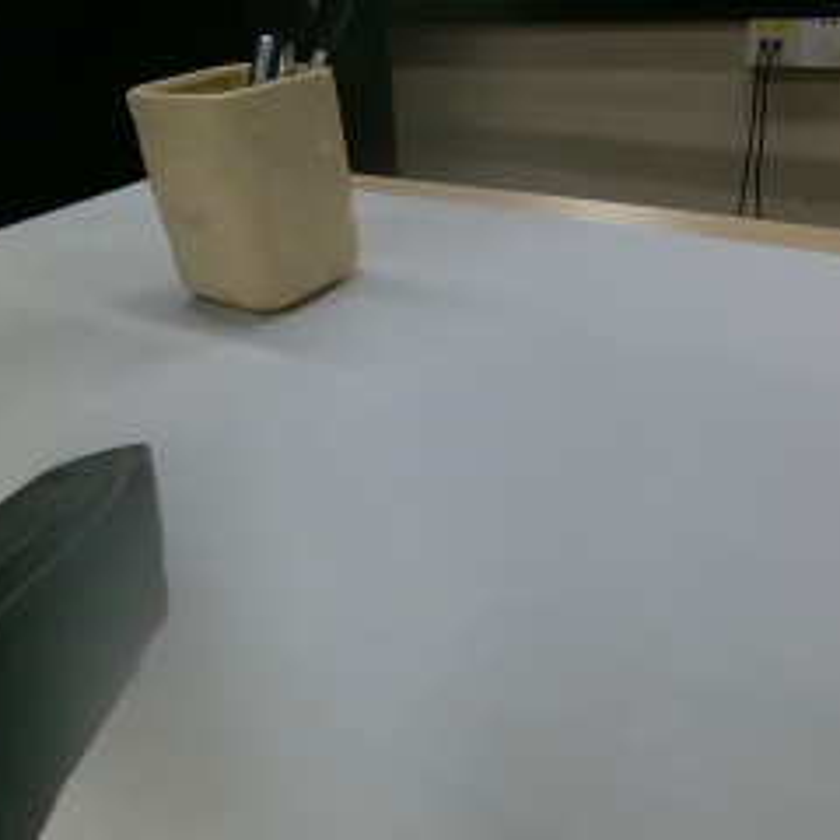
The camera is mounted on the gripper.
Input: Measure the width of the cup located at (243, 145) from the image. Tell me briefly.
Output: Edge to edge, the cup located at (243, 145) spans 96mm.
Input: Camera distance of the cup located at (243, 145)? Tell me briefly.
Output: The cup located at (243, 145) is at a depth of 347mm.
